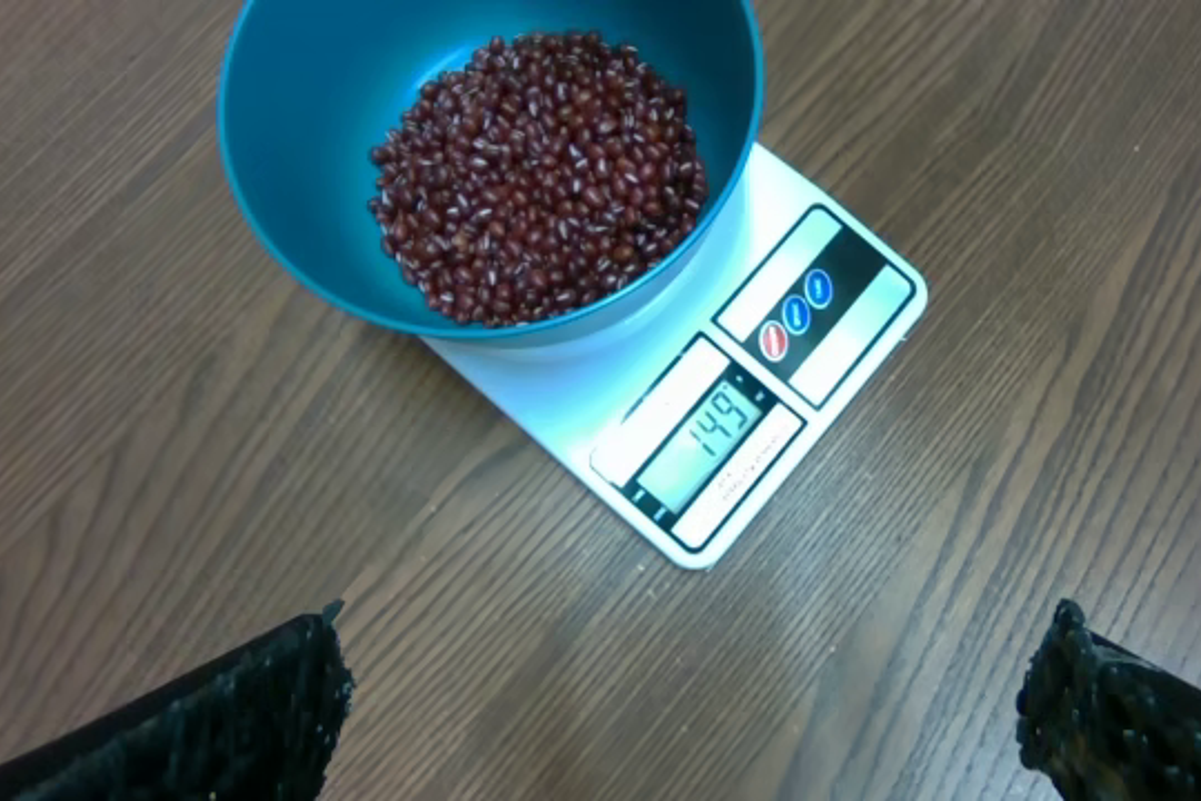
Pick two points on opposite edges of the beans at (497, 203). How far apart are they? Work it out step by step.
Actual size ≈ 12.3 cm
Opposite edges: (401, 268), (673, 86)
Apparent size = √((673 − 401)² + (268 − 86)²) = 327 px
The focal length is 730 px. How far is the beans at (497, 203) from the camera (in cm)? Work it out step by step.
Depth = focal length × actual size ÷ apparent size = 730 × 12.3 ÷ 327 = 27.5 cm
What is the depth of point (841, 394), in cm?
28.5
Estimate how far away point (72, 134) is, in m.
0.34
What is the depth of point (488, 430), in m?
0.30
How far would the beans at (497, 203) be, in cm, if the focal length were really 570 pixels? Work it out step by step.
Depth = focal length × actual size ÷ apparent size = 570 × 12.3 ÷ 327 = 21.4 cm
